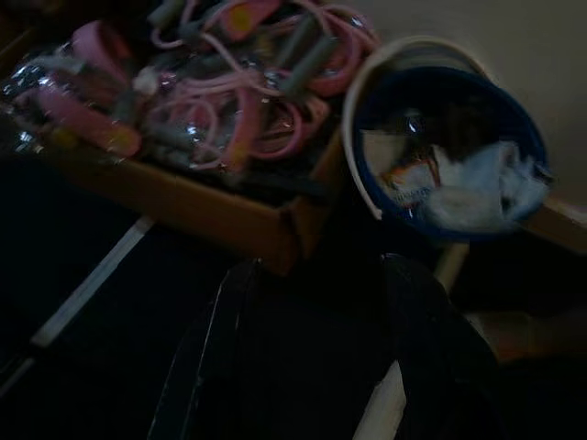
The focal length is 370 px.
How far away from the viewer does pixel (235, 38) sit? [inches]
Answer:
19.5 in, roughly.
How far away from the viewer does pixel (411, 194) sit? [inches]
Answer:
22.3 in, roughly.
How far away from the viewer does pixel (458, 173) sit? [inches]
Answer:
22.5 in, roughly.
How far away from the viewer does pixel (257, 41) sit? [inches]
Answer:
20.0 in, roughly.
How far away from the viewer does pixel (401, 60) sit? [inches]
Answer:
23.4 in, roughly.
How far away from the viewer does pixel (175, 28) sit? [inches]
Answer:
21.6 in, roughly.
